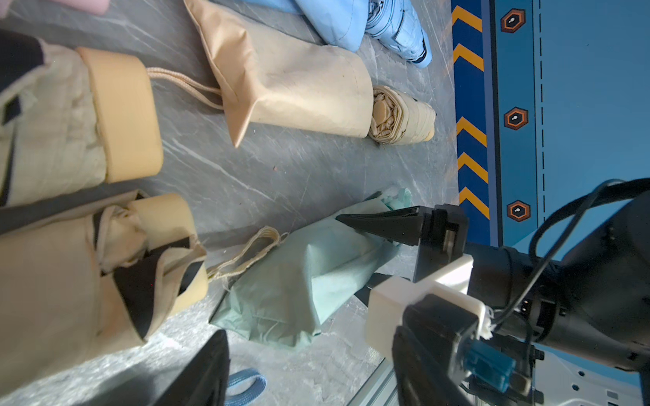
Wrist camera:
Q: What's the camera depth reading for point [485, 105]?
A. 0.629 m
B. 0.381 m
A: A
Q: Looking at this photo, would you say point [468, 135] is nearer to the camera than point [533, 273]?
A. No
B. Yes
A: A
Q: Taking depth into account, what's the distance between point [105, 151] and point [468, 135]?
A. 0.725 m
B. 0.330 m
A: A
